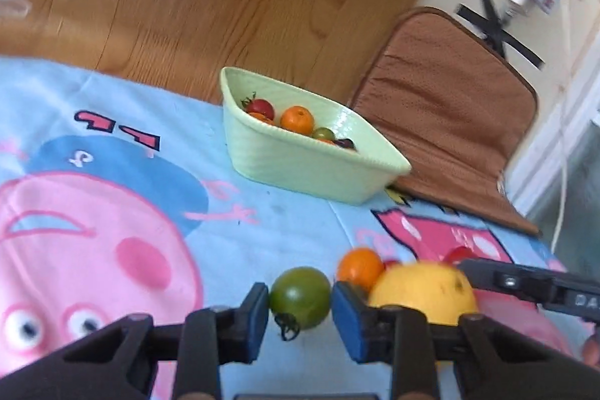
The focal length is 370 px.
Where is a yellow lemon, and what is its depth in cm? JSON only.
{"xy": [422, 295], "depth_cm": 18.6}
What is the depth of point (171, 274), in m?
0.186
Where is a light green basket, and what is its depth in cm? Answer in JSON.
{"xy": [297, 166], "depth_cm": 29.4}
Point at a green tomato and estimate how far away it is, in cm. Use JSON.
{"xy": [299, 297], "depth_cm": 14.2}
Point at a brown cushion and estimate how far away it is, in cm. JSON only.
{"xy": [447, 126], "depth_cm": 56.9}
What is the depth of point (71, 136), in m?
0.239
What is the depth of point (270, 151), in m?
0.279
